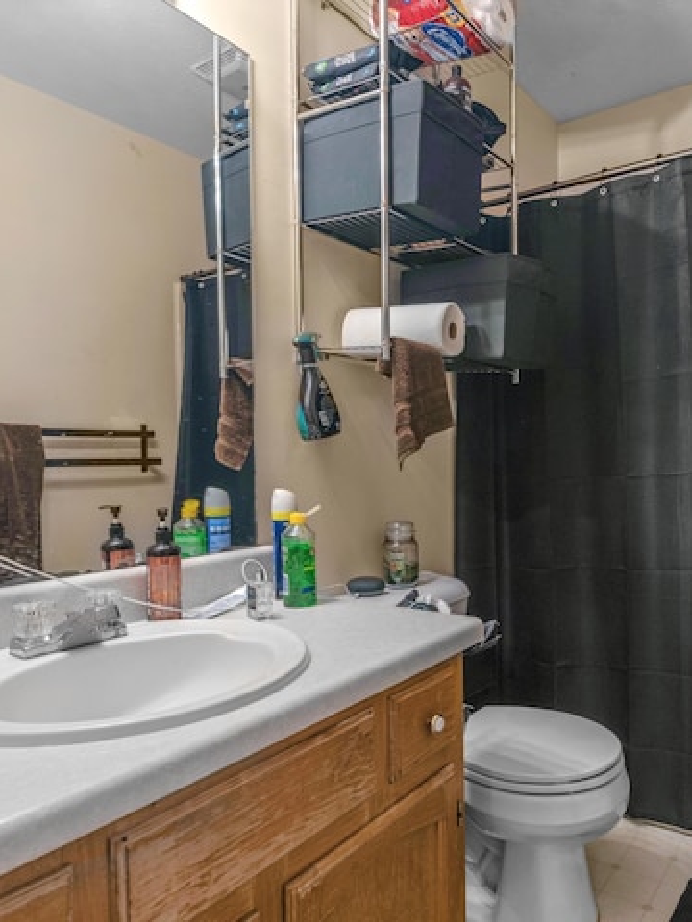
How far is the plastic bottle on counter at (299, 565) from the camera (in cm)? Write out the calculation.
Endpoints: (298, 511), (300, 607)
Real size ≈ 18.3 cm
Size in pixels = √((300 - 298)² + (607 - 511)²) = 96 px
Focal length ≈ 660 px
Depth = focal length · real size / size in pixels = 660 · 18.3 / 96 = 125.8 cm
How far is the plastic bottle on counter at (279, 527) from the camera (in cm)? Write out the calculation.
Endpoints: (281, 487), (281, 598)
Real size ≈ 22.3 cm
Size in pixels = 598 - 487 = 111 px
Depth = focal length · real size / size in pixels = 660 · 22.3 / 111 = 132.6 cm
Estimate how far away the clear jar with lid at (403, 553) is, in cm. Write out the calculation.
Endpoints: (399, 520), (402, 585)
Real size ≈ 16.2 cm
Size in pixels = √((402 - 399)² + (585 - 520)²) = 65 px
Depth = focal length · real size / size in pixels = 660 · 16.2 / 65 = 164.5 cm
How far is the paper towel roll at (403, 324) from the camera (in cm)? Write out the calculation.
Endpoints: (340, 330), (465, 330)
Real size ≈ 27.5 cm
Size in pixels = 465 - 340 = 125 px
Depth = focal length · real size / size in pixels = 660 · 27.5 / 125 = 145.2 cm
